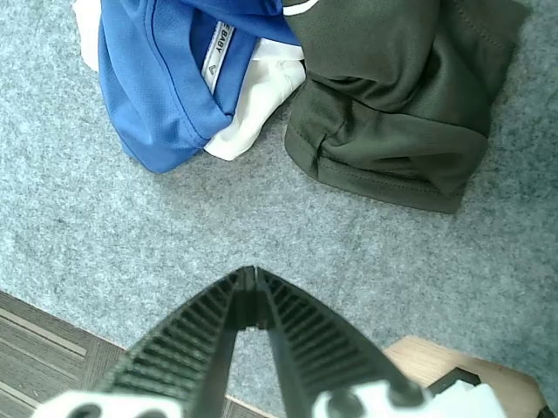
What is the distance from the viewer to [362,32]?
181 mm

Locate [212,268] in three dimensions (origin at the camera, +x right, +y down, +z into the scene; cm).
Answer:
(-4.5, 4.1, 27.4)

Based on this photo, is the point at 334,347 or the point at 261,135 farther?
the point at 261,135

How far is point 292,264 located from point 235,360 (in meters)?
0.082

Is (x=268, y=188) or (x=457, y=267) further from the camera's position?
(x=268, y=188)

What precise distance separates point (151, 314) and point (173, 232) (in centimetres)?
6.4

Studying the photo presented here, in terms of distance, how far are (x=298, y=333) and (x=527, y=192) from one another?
0.189 metres

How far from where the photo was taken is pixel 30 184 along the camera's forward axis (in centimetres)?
30.8

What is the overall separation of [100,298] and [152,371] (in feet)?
0.793

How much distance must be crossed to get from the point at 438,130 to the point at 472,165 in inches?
1.28

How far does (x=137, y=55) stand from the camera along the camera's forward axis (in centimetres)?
21.9

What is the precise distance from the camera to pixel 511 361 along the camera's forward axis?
0.227 m

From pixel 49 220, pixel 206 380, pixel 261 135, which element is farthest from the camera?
pixel 49 220

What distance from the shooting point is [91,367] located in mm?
1151

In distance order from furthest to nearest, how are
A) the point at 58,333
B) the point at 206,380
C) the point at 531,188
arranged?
the point at 58,333
the point at 531,188
the point at 206,380

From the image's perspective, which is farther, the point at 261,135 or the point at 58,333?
the point at 58,333

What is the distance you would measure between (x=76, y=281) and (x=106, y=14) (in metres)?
0.194

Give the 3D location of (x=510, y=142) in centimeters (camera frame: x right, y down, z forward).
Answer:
(13.1, -3.8, 22.2)

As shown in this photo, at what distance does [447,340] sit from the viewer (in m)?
0.237

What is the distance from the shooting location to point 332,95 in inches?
9.01

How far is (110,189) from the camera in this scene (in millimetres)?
290

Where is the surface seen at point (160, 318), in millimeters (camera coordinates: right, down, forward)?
(-84, 78, 286)

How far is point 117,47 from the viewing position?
220mm
